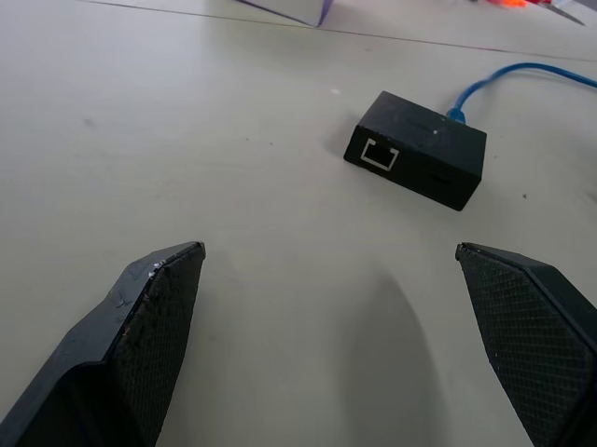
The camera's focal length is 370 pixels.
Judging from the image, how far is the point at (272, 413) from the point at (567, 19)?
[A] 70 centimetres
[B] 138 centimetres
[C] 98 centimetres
A

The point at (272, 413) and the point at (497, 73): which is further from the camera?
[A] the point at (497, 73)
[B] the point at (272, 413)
A

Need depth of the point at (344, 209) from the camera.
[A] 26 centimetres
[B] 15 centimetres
B

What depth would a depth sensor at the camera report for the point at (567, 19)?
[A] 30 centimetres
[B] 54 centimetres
B

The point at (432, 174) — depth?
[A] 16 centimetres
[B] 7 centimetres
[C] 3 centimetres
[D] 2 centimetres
A

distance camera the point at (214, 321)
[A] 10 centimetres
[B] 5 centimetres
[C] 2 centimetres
A

